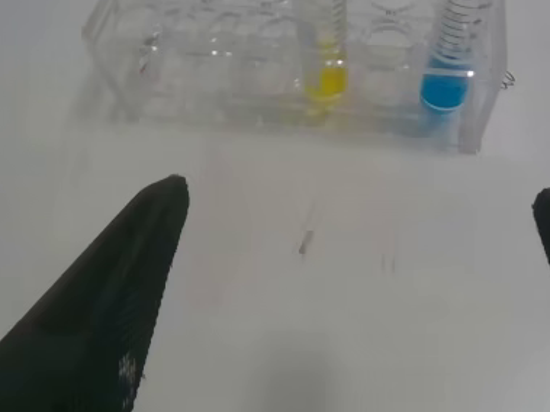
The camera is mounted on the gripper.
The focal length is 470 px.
Measured from the camera, point 418,337 is 247 mm away.
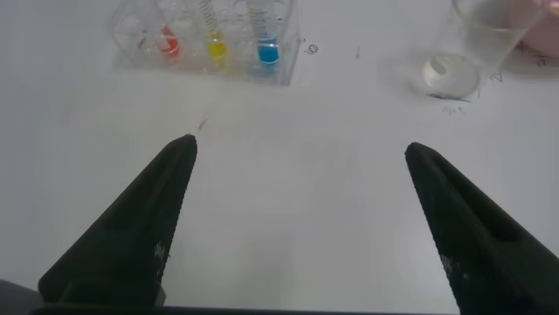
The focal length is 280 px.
Measured from the camera, point 555,171 is 294 mm away.
